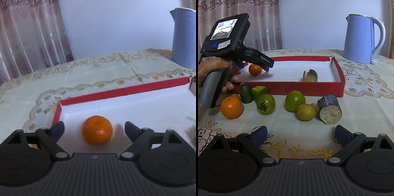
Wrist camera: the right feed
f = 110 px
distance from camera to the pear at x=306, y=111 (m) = 0.164
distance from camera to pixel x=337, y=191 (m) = 0.032
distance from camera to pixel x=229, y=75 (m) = 0.211
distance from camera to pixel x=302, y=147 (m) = 0.134
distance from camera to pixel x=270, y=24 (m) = 1.140
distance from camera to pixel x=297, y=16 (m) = 1.035
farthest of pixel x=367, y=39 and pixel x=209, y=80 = pixel x=367, y=39
